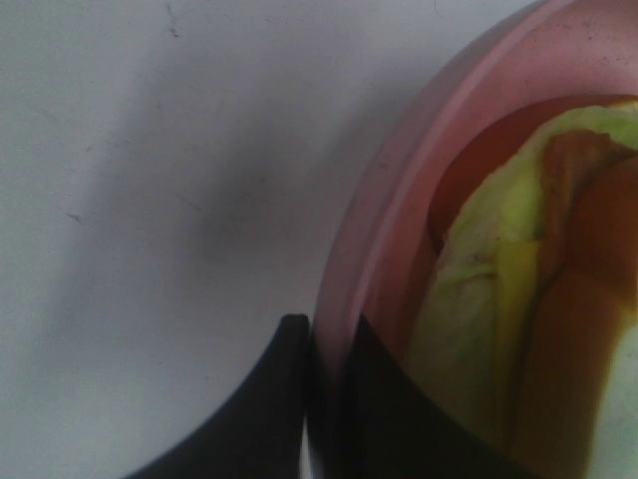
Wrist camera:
**Question:** Is the camera more than 5 centimetres away from pixel (442, 319)? Return JSON.
**Answer:** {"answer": true}

**Question:** What distance is pixel (558, 300) from the camera at? Use centimetres. Return JSON.
**Answer:** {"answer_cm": 11.8}

**Question:** I'm wondering how far the sandwich at (518, 300) is from pixel (442, 319). Use centimetres. Return JSON.
**Answer:** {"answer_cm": 1.9}

**Question:** Has the sandwich at (518, 300) got more than 20 centimetres of space between it and the camera? Return JSON.
**Answer:** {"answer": false}

**Question:** the depth at pixel (169, 137)? Use centimetres. Return JSON.
**Answer:** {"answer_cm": 20.0}

